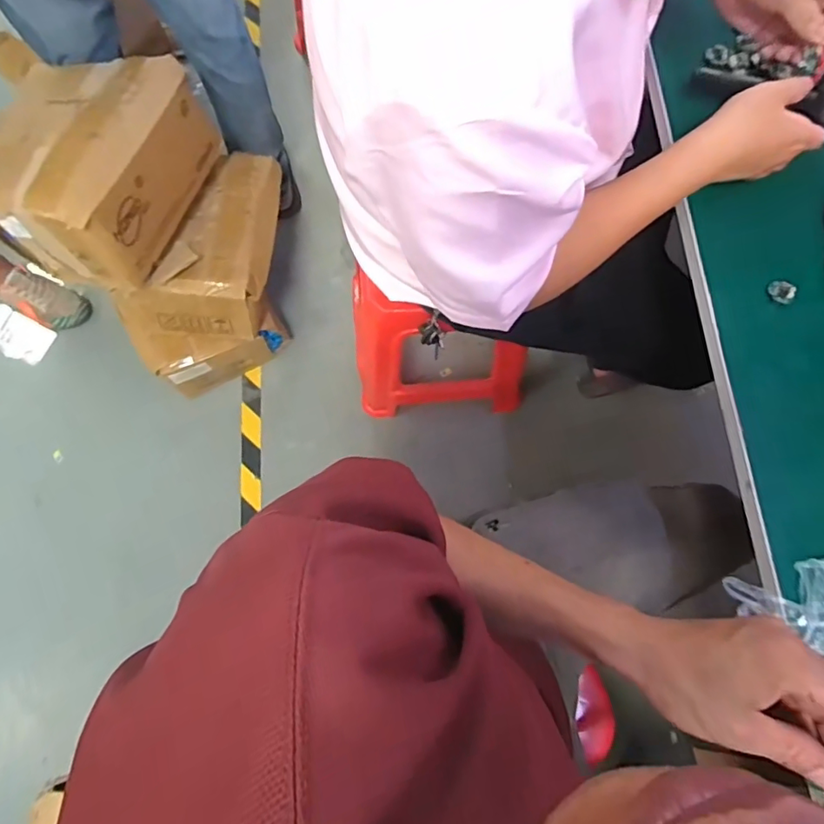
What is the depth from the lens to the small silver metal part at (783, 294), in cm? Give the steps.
Opposite edges: (766, 291), (797, 291)
Physical size across the view ≈ 3.0 cm
Apparent size = 797 - 766 = 31 px
Focal length ≈ 540 px
Distance = focal length * physical size / apparent size = 540 * 3.0 / 31 = 52.3 cm
